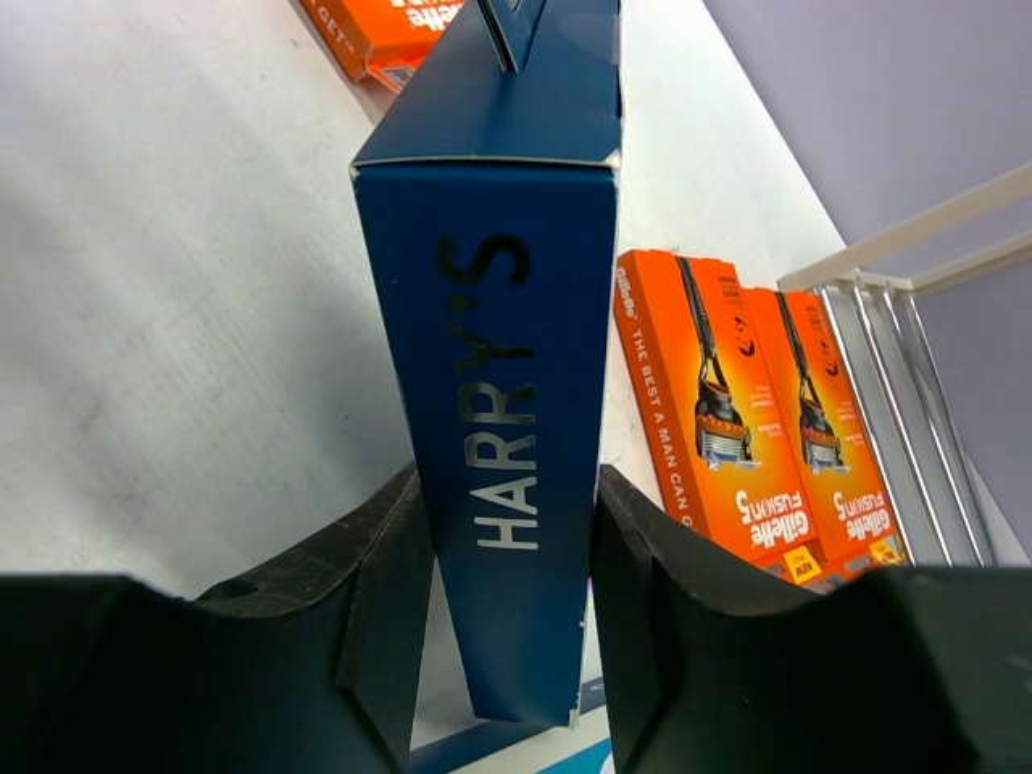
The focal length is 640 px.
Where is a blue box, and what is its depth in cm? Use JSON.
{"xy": [486, 176], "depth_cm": 7.7}
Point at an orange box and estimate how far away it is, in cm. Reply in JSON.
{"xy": [718, 439], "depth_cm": 33.9}
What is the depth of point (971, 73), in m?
0.481
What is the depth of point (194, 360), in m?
0.216
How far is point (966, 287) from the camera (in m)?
0.555
